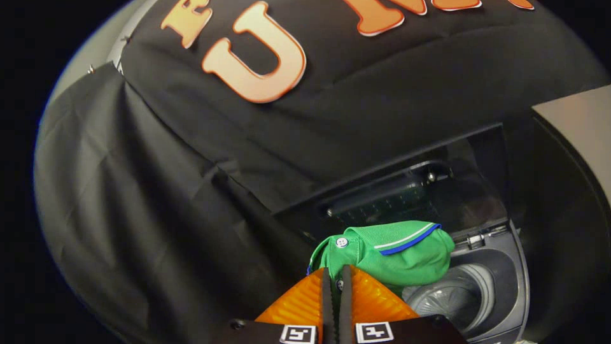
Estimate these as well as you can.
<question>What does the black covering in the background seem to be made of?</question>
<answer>Some kind of fabric</answer>
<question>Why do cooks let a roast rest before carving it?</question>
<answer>Resting helps the meat hold on to its juices when it's cut.</answer>
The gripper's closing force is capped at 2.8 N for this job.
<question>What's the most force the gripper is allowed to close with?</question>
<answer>The closing force is capped at 2.8 N.</answer>
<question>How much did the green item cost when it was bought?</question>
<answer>Can't tell from a photo</answer>
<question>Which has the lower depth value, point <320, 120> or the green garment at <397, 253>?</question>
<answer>The green garment at <397, 253></answer>
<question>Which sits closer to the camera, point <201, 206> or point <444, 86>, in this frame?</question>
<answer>Point <444, 86></answer>
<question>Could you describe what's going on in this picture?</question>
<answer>A gripper with orange, ribbed fingers is at a green piece of fabric with white and blue trim. Behind it is an open machine with a dark lid, which looks like a washing machine. Black cloth covers much of the background, with large orange and cream letters along the top.</answer>
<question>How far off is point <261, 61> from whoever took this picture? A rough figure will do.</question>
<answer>0.49 m</answer>
